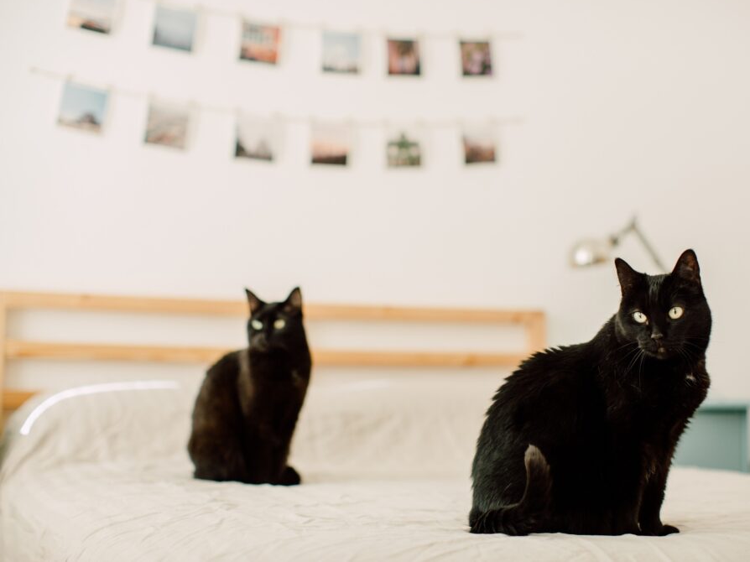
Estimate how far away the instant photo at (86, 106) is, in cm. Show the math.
Endpoints: (60, 102), (105, 112)
Physical size: about 17.0 cm
Size in the image = sqrt((105 - 60)^2 + (112 - 102)^2) = 46 px
Focal length: about 740 px
Depth = focal length * physical size / size in the image = 740 * 17.0 / 46 = 273.5 cm
